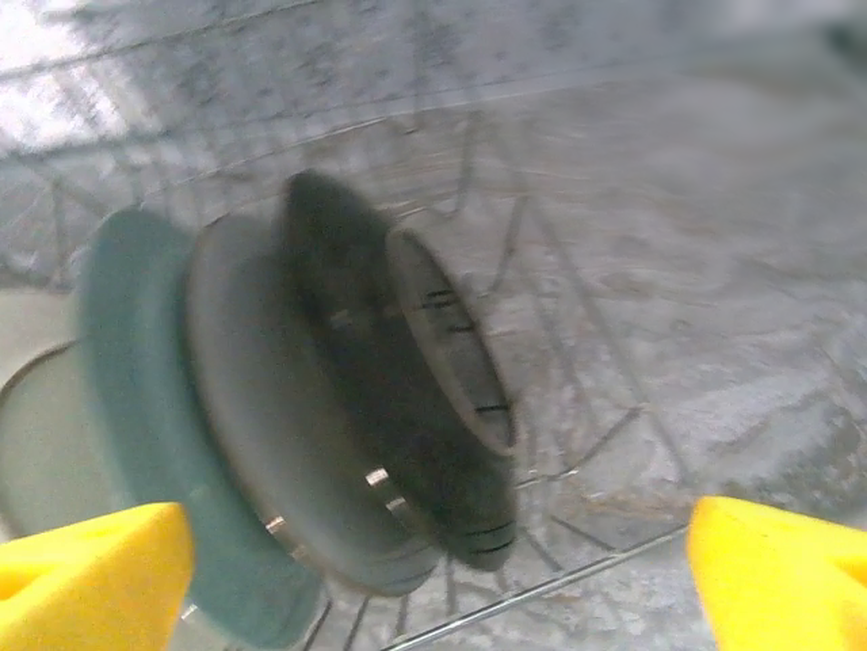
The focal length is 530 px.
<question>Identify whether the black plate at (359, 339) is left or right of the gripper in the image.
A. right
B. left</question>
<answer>B</answer>
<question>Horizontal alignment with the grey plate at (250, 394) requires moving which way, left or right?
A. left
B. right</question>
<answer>A</answer>
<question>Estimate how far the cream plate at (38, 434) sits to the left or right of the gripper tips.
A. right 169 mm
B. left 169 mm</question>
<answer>B</answer>
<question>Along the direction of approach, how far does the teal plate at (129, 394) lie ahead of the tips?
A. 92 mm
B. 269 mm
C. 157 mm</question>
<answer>A</answer>
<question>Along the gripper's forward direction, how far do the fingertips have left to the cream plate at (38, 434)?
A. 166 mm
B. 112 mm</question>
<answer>B</answer>
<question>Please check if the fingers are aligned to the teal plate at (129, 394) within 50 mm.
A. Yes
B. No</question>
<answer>B</answer>
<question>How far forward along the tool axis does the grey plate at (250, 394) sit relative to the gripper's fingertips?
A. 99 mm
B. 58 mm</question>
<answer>A</answer>
